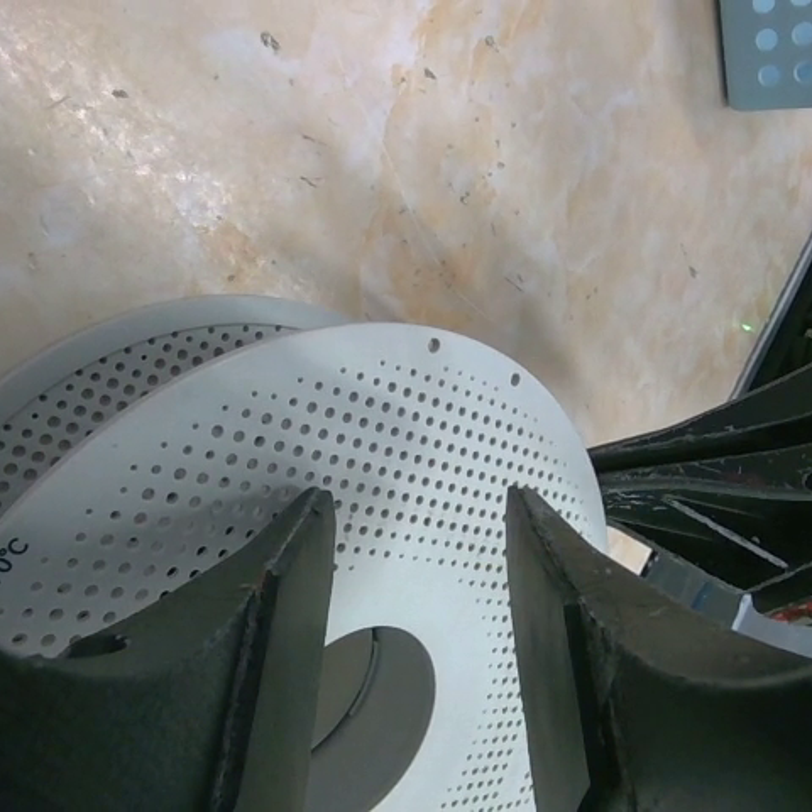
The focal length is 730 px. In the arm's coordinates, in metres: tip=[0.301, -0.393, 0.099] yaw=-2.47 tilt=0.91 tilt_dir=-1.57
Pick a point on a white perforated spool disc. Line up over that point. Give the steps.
White perforated spool disc: at (383, 413)
Where the gripper would land: (367, 480)
Gap right in the picture ≈ 0.004 m
Gap up in the picture ≈ 0.015 m
Picture right, in the arm's axes = (cos(yaw), sin(yaw)) = (cos(-2.47), sin(-2.47)) = (-0.783, -0.622)
Picture up, in the arm's axes = (-sin(yaw), cos(yaw)) = (0.622, -0.783)
Move = gap right × picture right + gap up × picture up = 0.004 × (-0.783, -0.622) + 0.015 × (0.622, -0.783) = (0.006, -0.014) m
Goal = tip + move = (0.301, -0.393) + (0.006, -0.014) = (0.307, -0.407) m
Distance to move = √(0.006² + (-0.014)²) = 0.015 m
Lined up already (within 0.02 m)? 0.015 < 0.02, so yes
